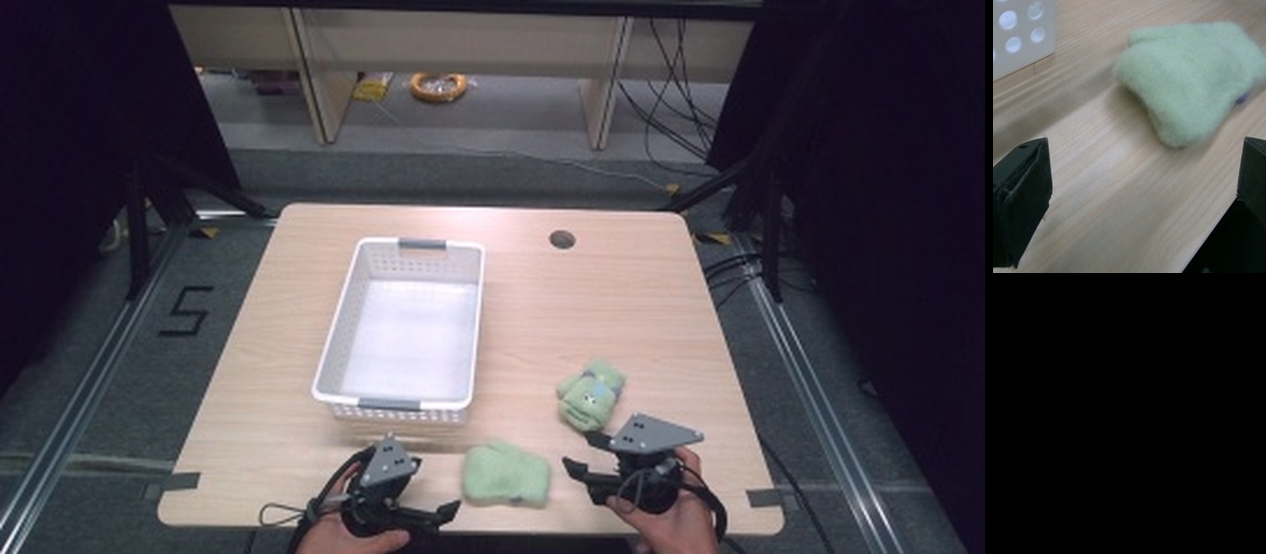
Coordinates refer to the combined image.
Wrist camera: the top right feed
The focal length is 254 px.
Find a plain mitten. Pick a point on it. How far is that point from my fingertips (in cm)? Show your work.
Where the fingertips would meet: pixel (1147, 149), depth ≈ 11.4 cm
Plain mitten: pixel (1194, 75), depth ≈ 14.4 cm
Forward = object depth − fingertip depth = 14.4 − 11.4 = 3.0 cm
Right of the fingertips ≈ 2.9 cm
Down from the fingertips ≈ -4.0 cm
Straight-line distance = √(forward² + right² + down²) = √(3.0² + 2.9² + (-4.0)²) = 5.8 cm
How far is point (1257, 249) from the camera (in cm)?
20.7
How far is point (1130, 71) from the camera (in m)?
0.143
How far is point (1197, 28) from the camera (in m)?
0.170
